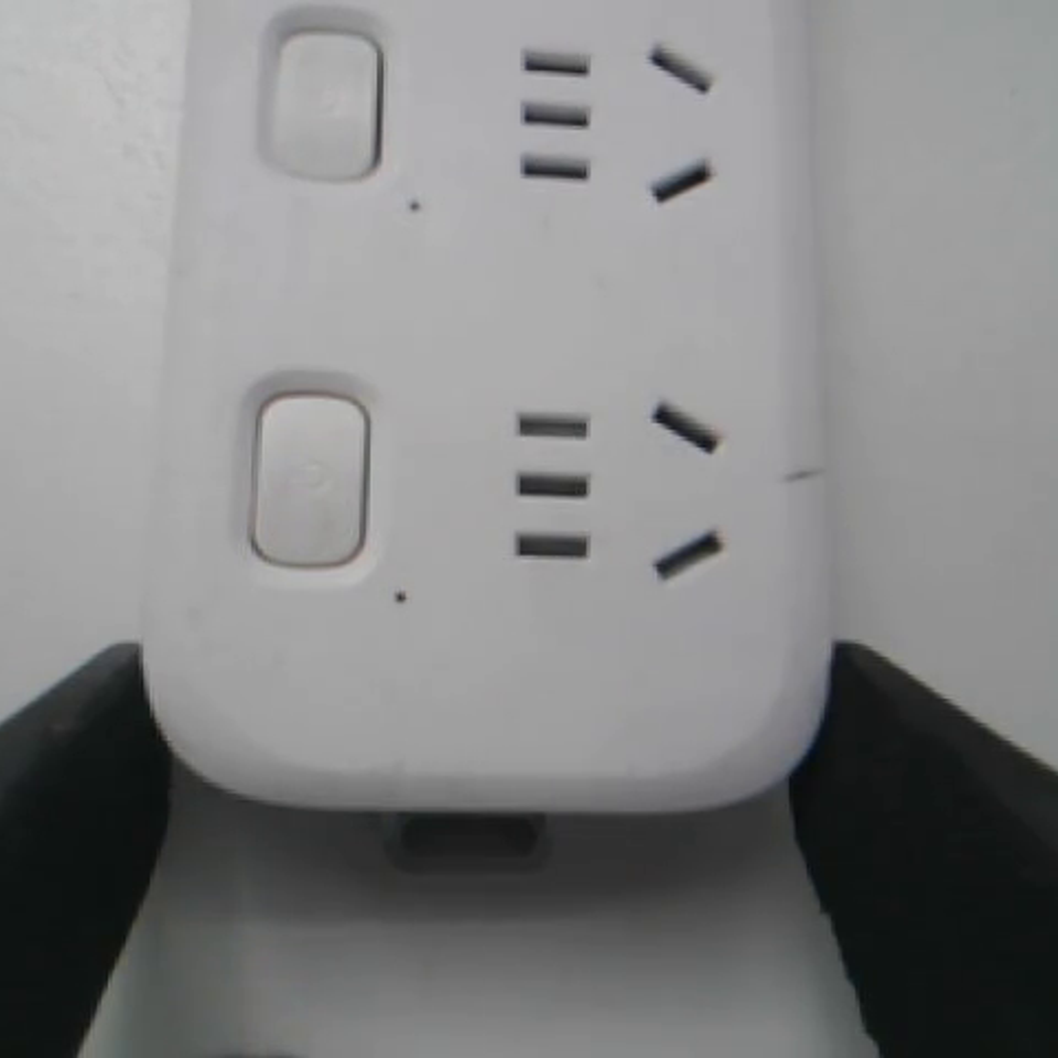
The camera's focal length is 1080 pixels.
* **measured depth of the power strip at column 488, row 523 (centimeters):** 11.0
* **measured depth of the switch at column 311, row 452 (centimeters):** 11.0
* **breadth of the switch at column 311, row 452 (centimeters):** 1.1
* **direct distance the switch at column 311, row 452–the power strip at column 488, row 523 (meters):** 0.019
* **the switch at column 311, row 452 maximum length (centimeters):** 1.7
